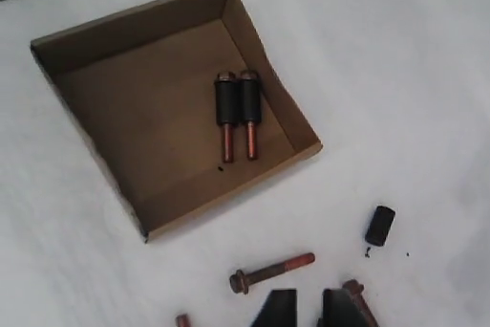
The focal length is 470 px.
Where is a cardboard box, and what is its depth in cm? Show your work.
Location: (135, 133)
Opposite edges: (126, 9), (232, 198)
Size in pixels = √((232 − 126)² + (198 − 9)²) = 217 px
Real size ≈ 15.8 cm
Distance from the camera = focal length × real size ÷ size in pixels = 470 × 15.8 ÷ 217 = 34.2 cm
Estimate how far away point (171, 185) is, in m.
0.381
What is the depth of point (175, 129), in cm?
39.2
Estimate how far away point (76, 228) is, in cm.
36.0
